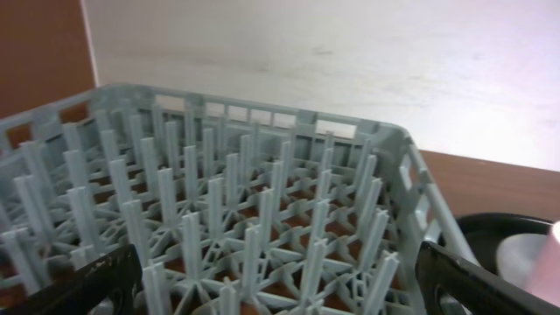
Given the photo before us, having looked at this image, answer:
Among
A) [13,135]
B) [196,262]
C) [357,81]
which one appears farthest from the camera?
[357,81]

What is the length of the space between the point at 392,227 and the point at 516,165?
426 millimetres

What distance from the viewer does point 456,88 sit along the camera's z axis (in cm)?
54.4

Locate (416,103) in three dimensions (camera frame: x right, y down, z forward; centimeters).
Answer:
(27.5, -11.0, 57.0)

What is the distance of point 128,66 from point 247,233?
60.0cm

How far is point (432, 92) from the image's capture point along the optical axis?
1.818ft

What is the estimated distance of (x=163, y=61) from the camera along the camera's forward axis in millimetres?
628

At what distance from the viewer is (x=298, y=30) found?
0.549m

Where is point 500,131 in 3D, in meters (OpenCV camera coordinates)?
(0.441, -0.053, 0.564)

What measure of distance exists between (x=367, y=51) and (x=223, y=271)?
47.0cm

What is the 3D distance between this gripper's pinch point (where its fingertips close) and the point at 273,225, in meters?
0.257

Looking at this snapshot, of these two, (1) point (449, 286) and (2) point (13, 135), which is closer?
(1) point (449, 286)

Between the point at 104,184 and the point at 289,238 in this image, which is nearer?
the point at 289,238

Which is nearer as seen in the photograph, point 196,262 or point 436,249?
point 436,249

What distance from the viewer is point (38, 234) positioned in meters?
0.274

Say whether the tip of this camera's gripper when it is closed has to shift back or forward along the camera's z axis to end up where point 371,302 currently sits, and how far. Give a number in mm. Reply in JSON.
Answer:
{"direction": "forward", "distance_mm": 137}

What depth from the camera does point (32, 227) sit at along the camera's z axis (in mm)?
273

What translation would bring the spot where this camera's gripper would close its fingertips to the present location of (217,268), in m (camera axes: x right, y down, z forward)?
(-0.060, 0.073, 0.180)

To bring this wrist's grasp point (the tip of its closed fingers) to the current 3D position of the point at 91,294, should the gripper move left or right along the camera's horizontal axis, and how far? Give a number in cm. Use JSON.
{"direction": "left", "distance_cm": 4.7}

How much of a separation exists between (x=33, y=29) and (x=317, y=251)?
64.0 cm

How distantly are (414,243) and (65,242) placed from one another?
1.174ft

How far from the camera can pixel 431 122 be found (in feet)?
1.911

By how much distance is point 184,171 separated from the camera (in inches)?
16.63

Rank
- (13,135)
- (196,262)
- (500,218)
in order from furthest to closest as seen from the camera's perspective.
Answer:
(500,218)
(13,135)
(196,262)

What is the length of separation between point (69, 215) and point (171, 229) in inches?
4.69

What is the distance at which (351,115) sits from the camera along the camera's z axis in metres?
0.606

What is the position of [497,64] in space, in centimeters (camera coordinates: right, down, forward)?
(39.5, -17.1, 51.2)
